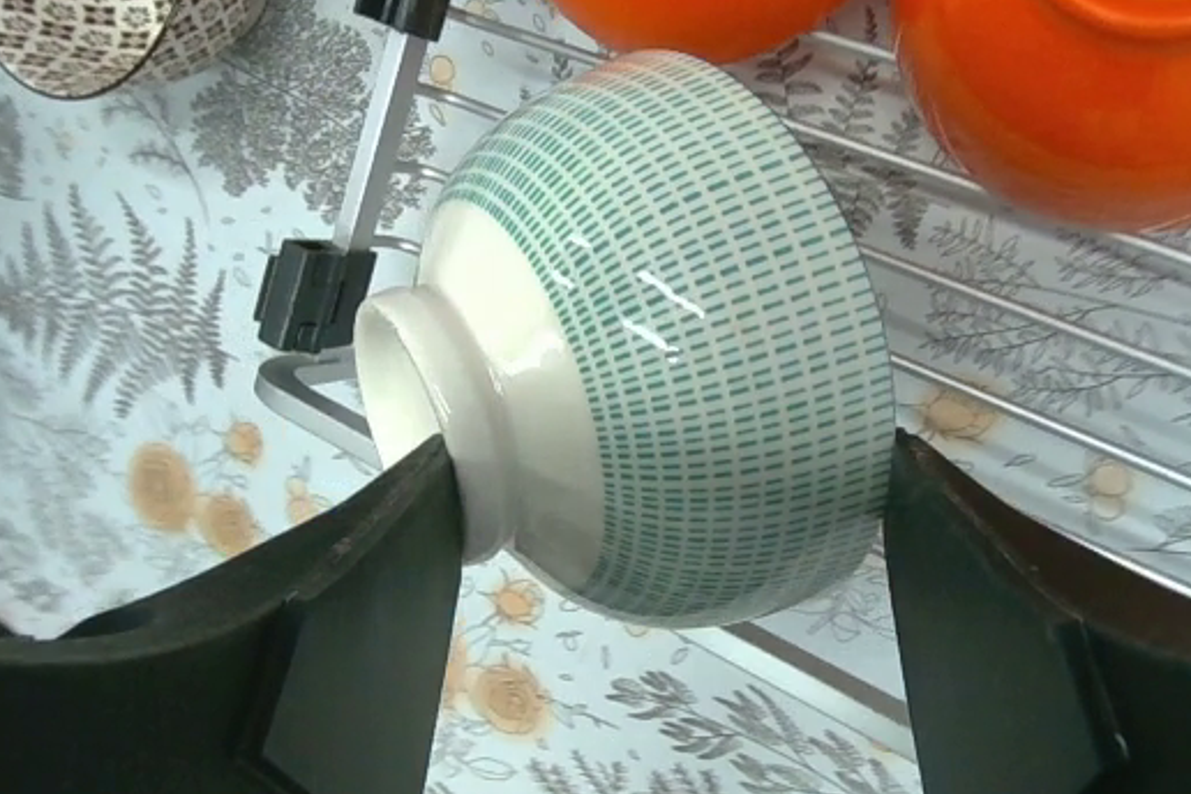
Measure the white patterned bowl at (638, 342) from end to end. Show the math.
Actual size ≈ 9.1 cm
Edges: (504, 122), (752, 618)
Size in the image = √((752 - 504)² + (618 - 122)²) = 555 px
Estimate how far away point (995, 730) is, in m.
0.091
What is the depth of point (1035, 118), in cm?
17.2
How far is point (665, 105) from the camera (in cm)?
14.1
